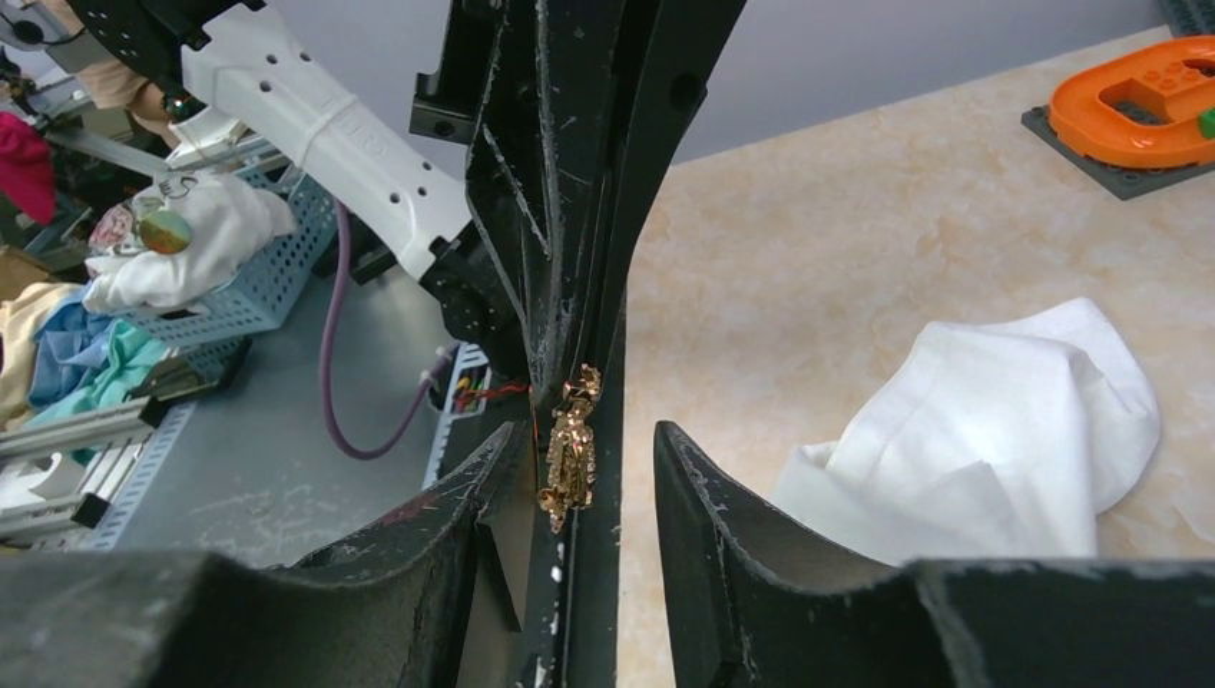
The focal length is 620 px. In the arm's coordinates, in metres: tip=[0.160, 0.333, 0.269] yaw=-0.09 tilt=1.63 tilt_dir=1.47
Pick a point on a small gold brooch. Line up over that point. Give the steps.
Small gold brooch: at (569, 447)
Going straight down, the gripper lands at: (591, 433)
Error right in the image ≈ -0.002 m
Error up in the image ≈ -0.007 m
Image right, in the arm's axes = (cos(yaw), sin(yaw)) = (cos(-0.09), sin(-0.09)) = (0.996, -0.090)
Image up, in the arm's axes = (-sin(yaw), cos(yaw)) = (0.090, 0.996)
Move = error right × image right + error up × image up = -0.002 × (0.996, -0.090) + (-0.007) × (0.090, 0.996) = (-0.003, -0.007) m
Target = tip + move = (0.160, 0.333) + (-0.003, -0.007) = (0.157, 0.326) m
Distance to move = √((-0.003)² + (-0.007)²) = 0.008 m
Lined up to begin with (within 0.02 m)? 0.008 < 0.02, so yes
